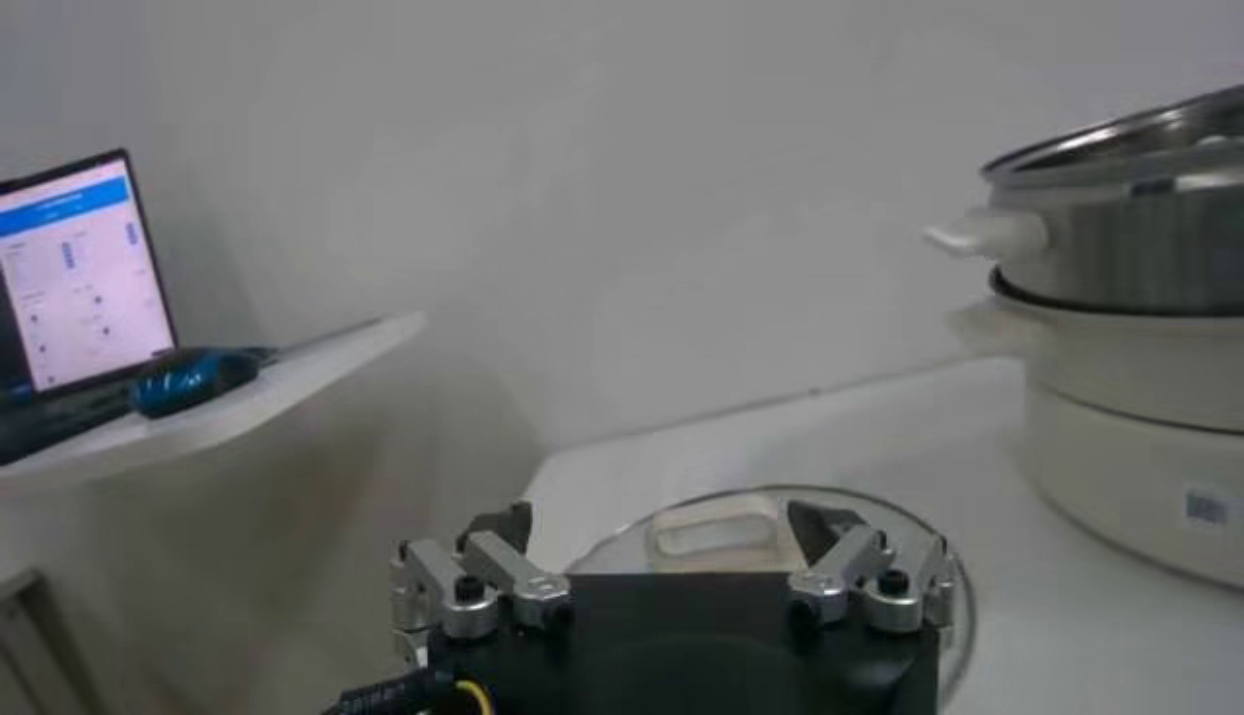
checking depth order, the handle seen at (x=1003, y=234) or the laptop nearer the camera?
handle
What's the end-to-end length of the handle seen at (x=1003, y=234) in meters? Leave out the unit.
0.066
